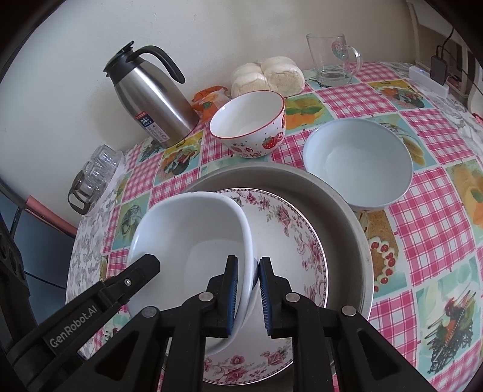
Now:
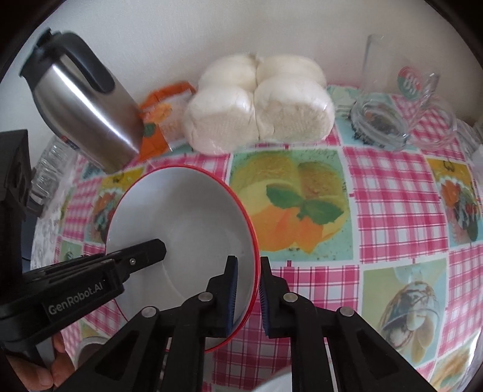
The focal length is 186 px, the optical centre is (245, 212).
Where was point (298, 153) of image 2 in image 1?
[292, 98]
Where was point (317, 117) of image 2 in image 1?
[294, 75]
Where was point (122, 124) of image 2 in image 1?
[183, 108]
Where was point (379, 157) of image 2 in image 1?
[336, 89]
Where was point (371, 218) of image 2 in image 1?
[337, 106]
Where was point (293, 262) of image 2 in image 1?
[305, 128]
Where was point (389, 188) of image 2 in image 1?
[344, 96]
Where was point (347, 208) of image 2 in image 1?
[323, 106]
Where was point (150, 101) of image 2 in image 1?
[197, 98]
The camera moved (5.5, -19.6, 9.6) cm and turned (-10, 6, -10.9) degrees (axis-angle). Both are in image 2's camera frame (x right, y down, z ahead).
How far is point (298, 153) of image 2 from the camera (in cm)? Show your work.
Match in image 1: (292, 98)
Lens distortion: too large to triangulate
Estimated depth ~ 17.8 cm
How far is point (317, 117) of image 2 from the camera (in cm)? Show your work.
Match in image 1: (294, 75)
Lens distortion: too large to triangulate
Estimated depth ~ 13.5 cm
